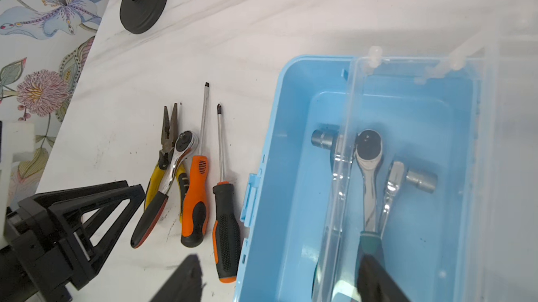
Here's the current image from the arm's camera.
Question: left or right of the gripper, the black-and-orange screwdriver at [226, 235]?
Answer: left

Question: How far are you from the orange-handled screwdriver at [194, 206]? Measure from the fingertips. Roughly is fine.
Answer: 0.25 m

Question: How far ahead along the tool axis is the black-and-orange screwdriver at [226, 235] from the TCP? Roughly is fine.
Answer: 0.15 m

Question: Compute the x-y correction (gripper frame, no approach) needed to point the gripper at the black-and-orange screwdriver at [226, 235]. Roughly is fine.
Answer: left 0.05 m, down 0.15 m

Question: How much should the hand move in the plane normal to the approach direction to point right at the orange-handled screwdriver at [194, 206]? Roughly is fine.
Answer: left 0.09 m, down 0.15 m

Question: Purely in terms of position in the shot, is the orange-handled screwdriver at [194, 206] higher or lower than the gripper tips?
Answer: higher

